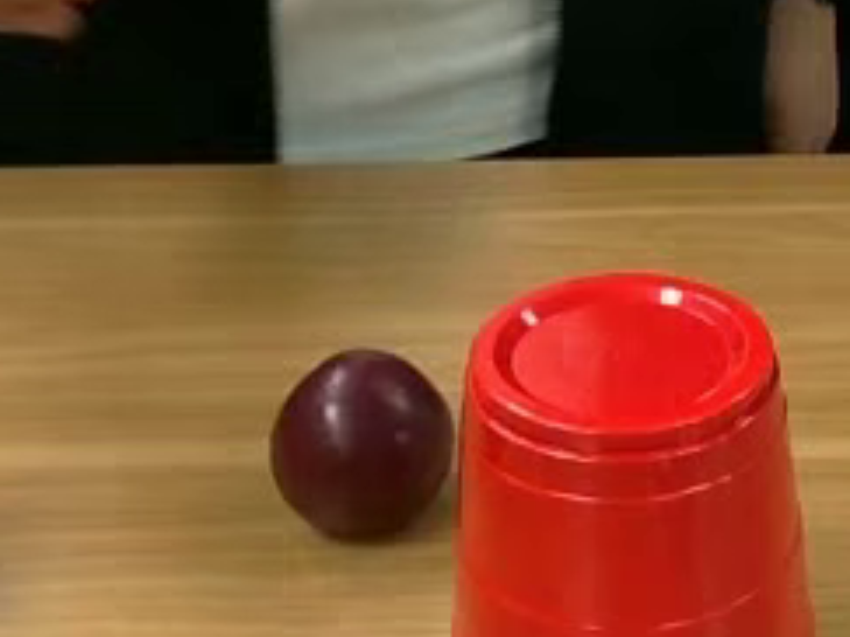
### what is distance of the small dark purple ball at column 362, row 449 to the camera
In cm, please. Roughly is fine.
37

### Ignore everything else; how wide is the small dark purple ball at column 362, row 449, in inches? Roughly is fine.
2

